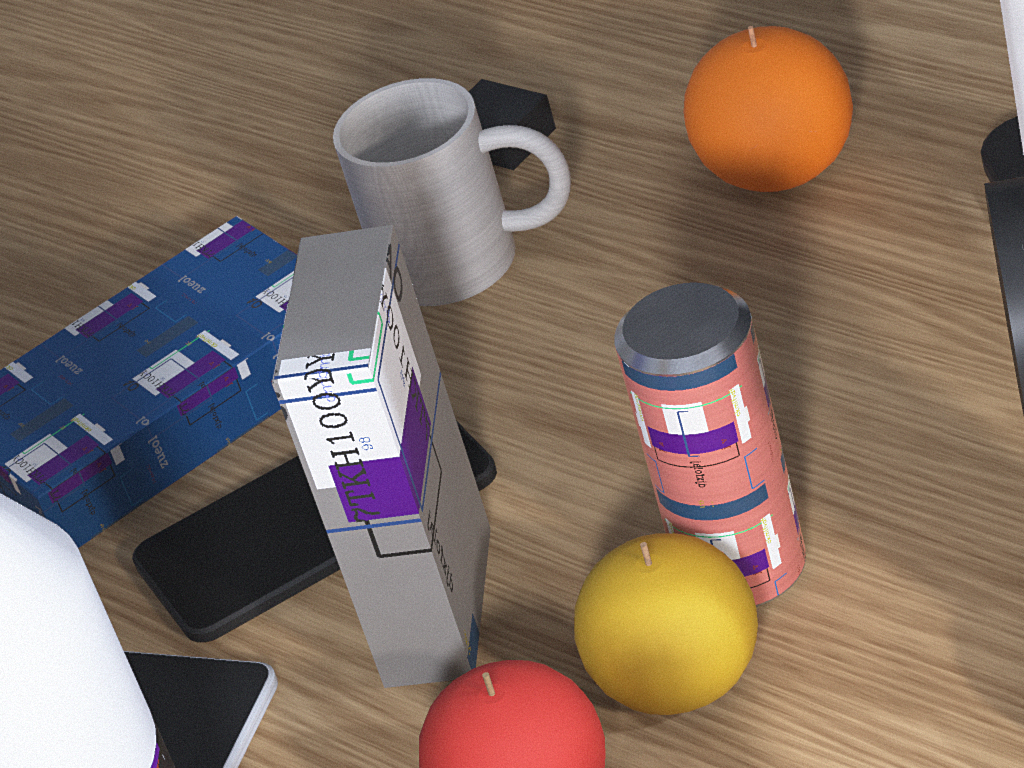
### What's the z-distance of the can at (712, 430) from the camera (centimeters)?
114.4 centimeters.

### Say how much deeper pixel (95, 136) sits than pixel (406, 657). Answer in centimeters.
Pixel (95, 136) is 37.8 centimeters farther back.

### Check whether the distance from the camera to the box at (384, 455) exceeds 190 centimeters.
Nope.

### Between pixel (744, 669) and the mug at (441, 184), which is nearer the lens?
Pixel (744, 669), by the look of it.

### So how far away from us is pixel (638, 362) in this picture (centimeters)?
About 113.3 centimeters from the camera.

